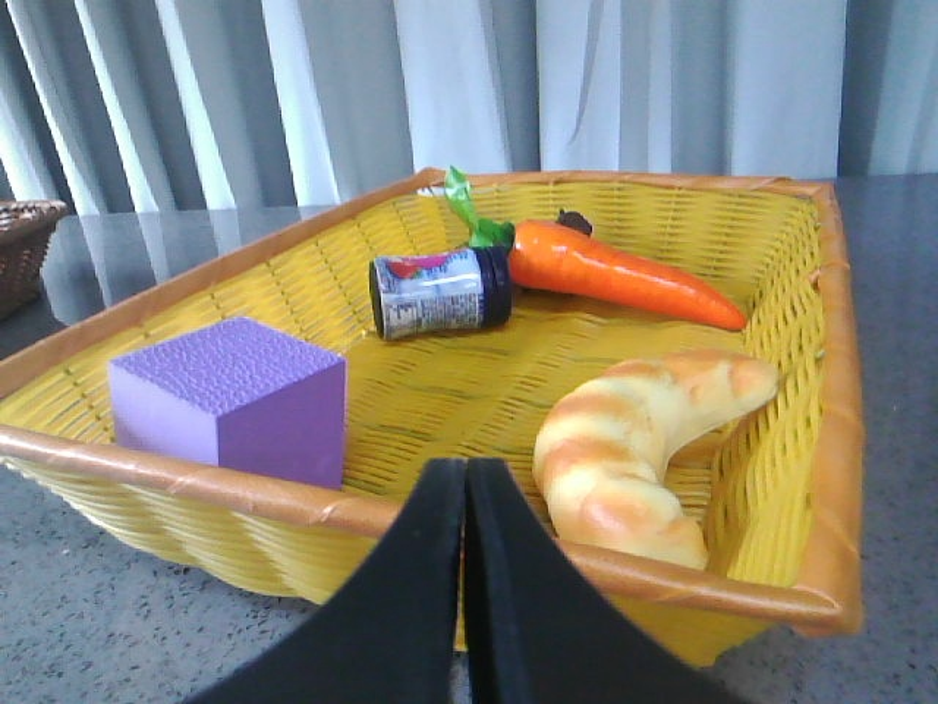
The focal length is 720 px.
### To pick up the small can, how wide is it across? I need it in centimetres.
4.3

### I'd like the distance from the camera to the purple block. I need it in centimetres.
24.7

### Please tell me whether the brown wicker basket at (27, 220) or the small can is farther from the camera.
brown wicker basket

